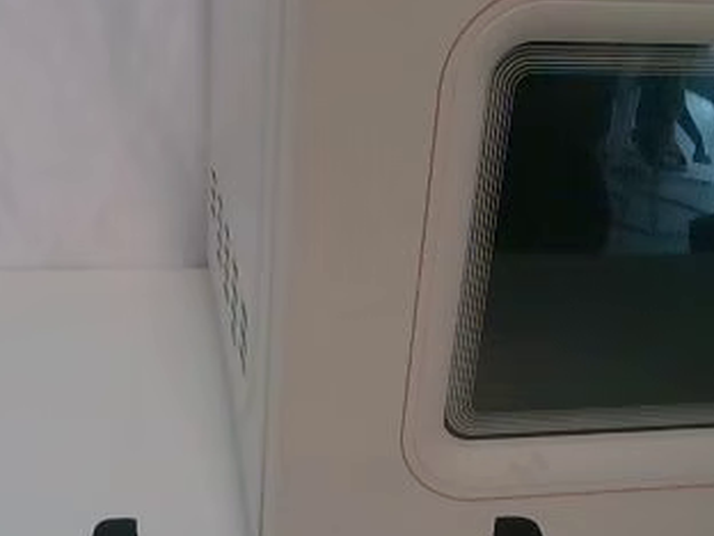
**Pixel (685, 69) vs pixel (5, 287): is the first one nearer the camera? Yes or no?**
Yes

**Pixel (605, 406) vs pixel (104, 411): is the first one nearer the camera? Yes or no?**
Yes

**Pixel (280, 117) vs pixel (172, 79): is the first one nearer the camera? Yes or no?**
Yes

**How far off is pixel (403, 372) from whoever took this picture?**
Roughly 10.9 in

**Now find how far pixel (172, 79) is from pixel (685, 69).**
Roughly 13.3 in

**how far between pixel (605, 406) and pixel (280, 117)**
Roughly 5.8 in

